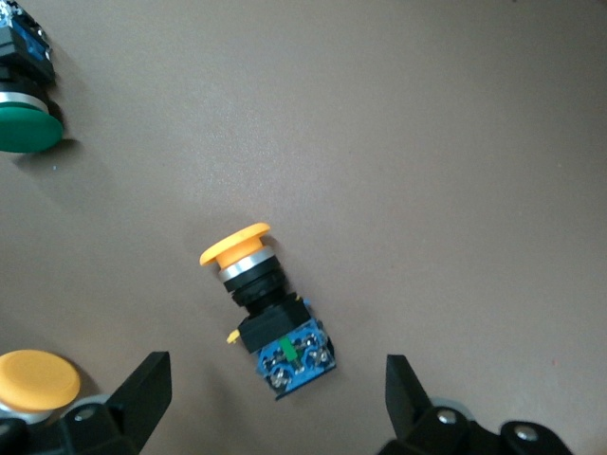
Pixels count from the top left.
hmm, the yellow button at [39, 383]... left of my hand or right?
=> Going by the photo, left.
